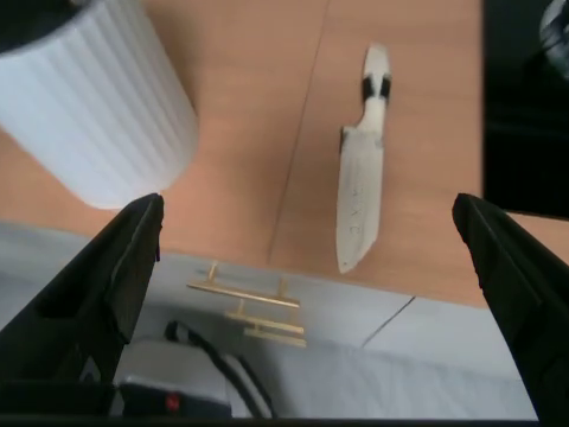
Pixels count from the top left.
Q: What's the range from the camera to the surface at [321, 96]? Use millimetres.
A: Looks like 455 mm.
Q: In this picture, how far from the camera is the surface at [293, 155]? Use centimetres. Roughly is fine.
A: About 42 cm.
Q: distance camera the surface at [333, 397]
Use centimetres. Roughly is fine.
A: The surface at [333, 397] sits about 105 cm away.
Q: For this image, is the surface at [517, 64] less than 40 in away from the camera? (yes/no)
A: yes
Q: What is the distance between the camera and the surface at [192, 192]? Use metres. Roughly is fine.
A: The surface at [192, 192] sits about 0.41 m away.
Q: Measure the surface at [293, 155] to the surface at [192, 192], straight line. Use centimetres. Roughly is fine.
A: The distance is about 12 cm.
